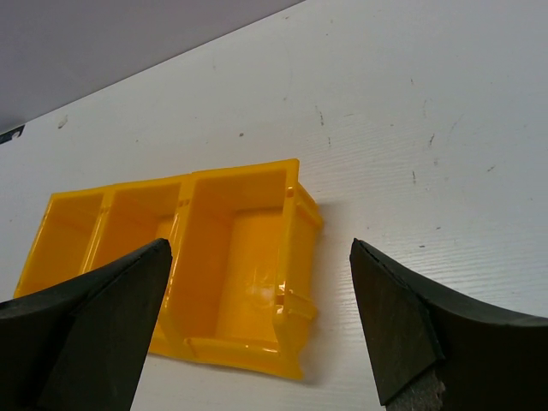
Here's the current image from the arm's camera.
Prompt: How far does the surface at (x=466, y=101) lie from the point of view of this shot?
Response: Approx. 33.0 cm.

Prompt: Straight-line distance, the surface at (x=202, y=168) to the surface at (x=504, y=271)?
Response: Approx. 35.7 cm.

Prompt: Guess how far the surface at (x=86, y=355) is from the lens.
Response: Approx. 8.4 cm.

Prompt: Do you think the surface at (x=504, y=271) or the surface at (x=174, y=290) is closer to the camera?
Response: The surface at (x=504, y=271).

Prompt: How much further from the lens than the surface at (x=390, y=321) is the surface at (x=436, y=210)?
Response: Approx. 20.3 cm.

Prompt: how far between the surface at (x=86, y=355) and the surface at (x=466, y=101)
Response: Approx. 37.2 cm.

